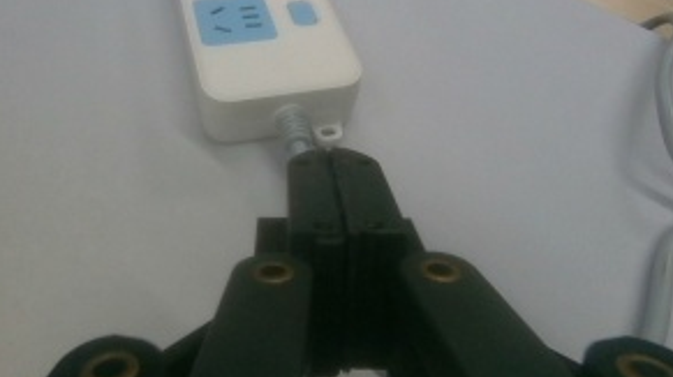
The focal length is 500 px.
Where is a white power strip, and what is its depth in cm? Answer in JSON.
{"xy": [276, 58], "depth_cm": 21.8}
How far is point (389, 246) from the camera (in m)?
0.082
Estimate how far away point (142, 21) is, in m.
0.270
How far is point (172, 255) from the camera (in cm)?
19.2
